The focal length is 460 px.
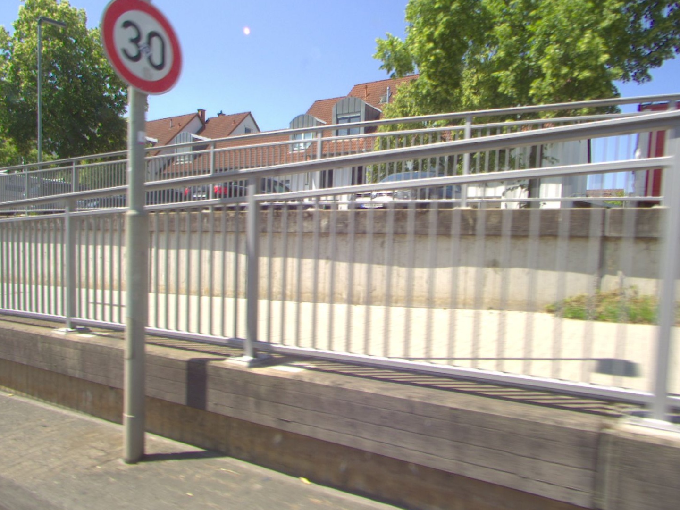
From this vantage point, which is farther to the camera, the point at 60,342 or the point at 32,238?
the point at 32,238

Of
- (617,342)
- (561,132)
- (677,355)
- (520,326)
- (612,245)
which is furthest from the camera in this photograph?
(612,245)

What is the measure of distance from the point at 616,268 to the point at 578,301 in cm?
59

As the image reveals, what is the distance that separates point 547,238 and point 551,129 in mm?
4139

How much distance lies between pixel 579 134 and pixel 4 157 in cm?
3161

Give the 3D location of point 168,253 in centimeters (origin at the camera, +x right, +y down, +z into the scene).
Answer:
(-139, -1, 377)

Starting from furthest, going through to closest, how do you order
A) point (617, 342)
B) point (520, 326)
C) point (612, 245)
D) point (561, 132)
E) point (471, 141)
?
point (612, 245) > point (520, 326) > point (617, 342) > point (471, 141) > point (561, 132)

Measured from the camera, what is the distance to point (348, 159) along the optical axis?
9.08ft

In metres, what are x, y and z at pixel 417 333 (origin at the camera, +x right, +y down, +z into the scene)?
(0.80, 0.78, 4.73)

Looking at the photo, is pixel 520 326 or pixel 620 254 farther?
pixel 620 254

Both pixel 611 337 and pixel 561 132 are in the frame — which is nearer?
pixel 561 132

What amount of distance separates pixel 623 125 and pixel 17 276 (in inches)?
224

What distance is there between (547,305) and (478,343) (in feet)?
7.89

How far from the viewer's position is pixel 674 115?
190cm

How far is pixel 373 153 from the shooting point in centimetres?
265

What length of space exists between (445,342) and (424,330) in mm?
688

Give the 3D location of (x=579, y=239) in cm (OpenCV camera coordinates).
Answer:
(306, -19, 587)

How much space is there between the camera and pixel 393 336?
182 inches

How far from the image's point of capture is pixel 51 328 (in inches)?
187

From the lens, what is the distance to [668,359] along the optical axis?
3.52m

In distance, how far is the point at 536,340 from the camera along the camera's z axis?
4.29 m

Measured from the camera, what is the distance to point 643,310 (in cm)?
520

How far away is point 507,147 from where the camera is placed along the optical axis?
2.30 meters
